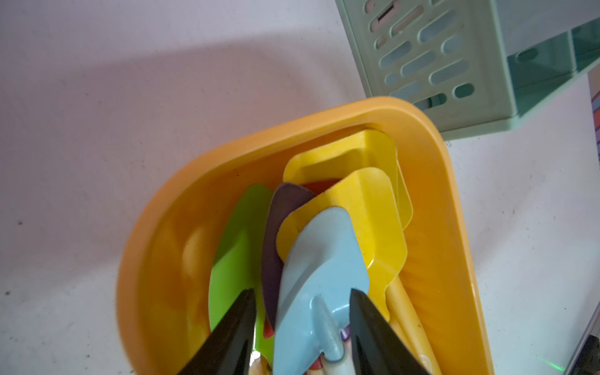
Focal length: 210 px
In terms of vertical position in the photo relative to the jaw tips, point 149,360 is further down.
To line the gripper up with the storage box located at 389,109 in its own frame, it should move 4.4 centimeters right and 7.2 centimeters up.
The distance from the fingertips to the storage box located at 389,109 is 9.6 centimeters.
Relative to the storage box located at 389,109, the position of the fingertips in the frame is lower.
